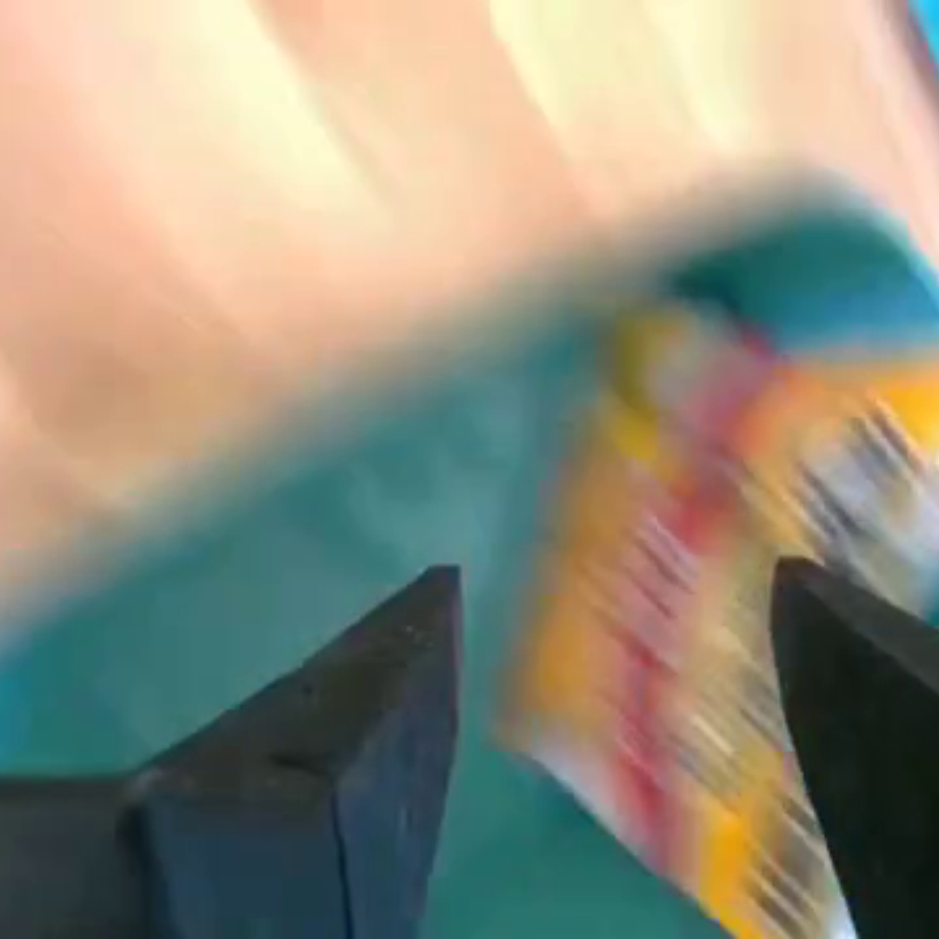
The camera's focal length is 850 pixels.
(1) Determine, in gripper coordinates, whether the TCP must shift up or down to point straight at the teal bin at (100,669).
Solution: Down.
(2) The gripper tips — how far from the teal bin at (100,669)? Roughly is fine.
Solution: 0.15 metres.
